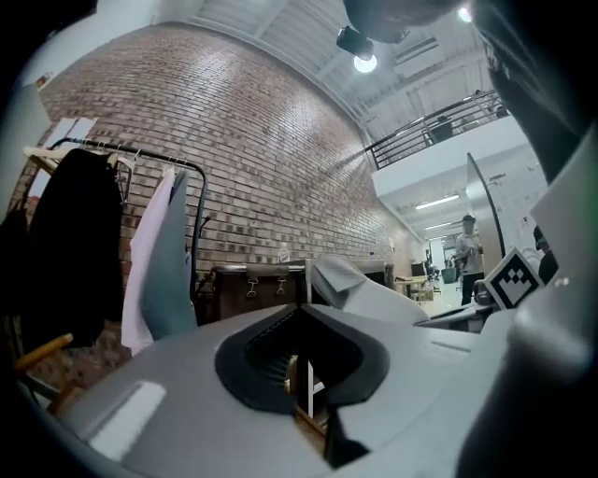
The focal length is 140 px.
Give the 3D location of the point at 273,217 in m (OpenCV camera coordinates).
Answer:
(-0.192, -0.143, 1.038)

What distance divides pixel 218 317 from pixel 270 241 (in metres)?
0.640

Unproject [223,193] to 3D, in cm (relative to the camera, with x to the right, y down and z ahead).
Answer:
(-48.7, -28.1, 83.0)

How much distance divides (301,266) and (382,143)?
4.478m

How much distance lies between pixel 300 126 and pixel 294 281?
190.2 centimetres

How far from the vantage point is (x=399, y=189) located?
2463mm

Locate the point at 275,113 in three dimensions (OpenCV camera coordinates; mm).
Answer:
(-274, -1427, 1305)

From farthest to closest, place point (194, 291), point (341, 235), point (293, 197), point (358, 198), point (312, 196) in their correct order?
point (358, 198)
point (341, 235)
point (312, 196)
point (293, 197)
point (194, 291)

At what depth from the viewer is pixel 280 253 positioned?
77.6 centimetres

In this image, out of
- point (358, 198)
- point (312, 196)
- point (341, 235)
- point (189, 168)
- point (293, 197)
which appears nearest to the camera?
point (189, 168)

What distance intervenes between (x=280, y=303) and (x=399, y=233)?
4.428 meters

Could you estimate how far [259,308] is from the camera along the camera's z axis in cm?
43.4

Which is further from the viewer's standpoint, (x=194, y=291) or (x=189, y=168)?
(x=189, y=168)

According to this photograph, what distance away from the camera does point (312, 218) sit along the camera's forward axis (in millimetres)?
1311

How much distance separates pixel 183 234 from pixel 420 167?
3515 mm

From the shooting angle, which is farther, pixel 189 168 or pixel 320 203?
pixel 320 203

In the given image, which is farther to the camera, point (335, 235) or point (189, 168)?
point (335, 235)

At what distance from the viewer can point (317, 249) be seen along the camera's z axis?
1266 millimetres

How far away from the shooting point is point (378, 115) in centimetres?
337.2

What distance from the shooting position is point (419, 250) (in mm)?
4596

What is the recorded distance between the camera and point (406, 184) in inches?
91.44

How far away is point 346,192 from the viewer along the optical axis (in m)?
1.879

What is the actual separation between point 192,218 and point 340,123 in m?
3.446
